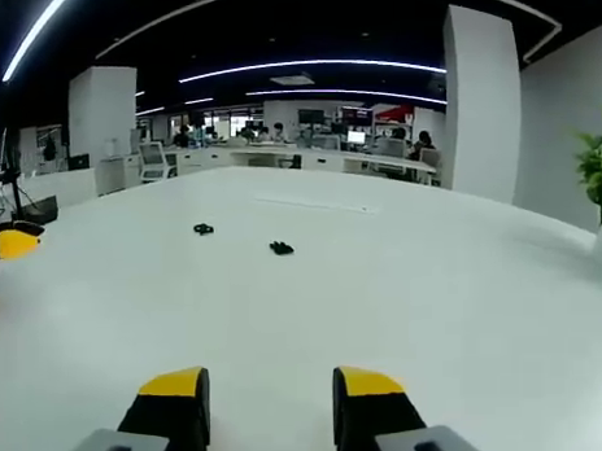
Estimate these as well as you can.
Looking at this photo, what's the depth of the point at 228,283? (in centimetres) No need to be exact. 25
